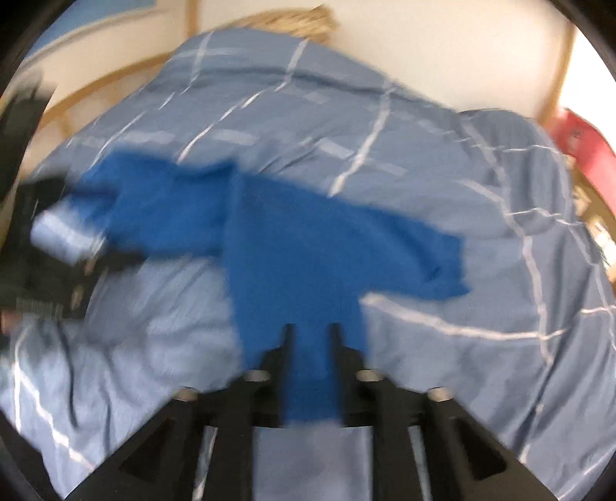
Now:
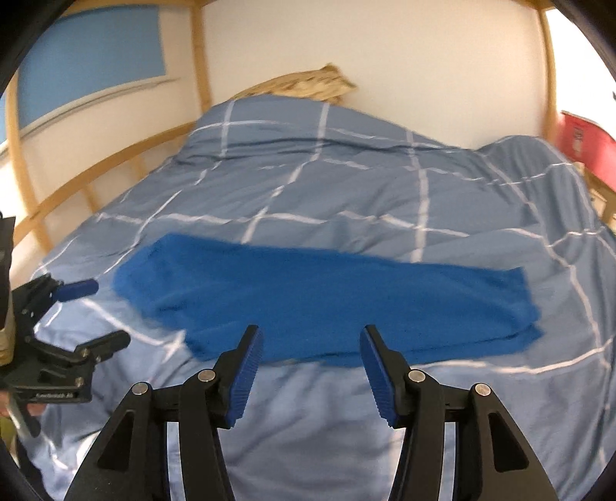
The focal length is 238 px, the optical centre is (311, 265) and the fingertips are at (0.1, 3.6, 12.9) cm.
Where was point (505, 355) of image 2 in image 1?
[413, 298]
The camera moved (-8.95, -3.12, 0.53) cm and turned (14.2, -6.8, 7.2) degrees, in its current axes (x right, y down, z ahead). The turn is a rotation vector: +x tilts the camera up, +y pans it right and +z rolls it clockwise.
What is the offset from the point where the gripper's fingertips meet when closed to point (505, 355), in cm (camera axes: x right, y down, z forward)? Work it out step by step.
Match in image 1: (413, 298)
Lens distortion: too large to triangulate
Estimated depth ≈ 19.5 cm
Right of the camera ≈ 23.1 cm
Down from the camera ≈ 10.6 cm
Offset = (right, down, depth) - fingertips = (23.1, 10.6, 19.5) - (0.1, 3.6, 12.9) = (23.0, 7.0, 6.6) cm
Between the fingers? no
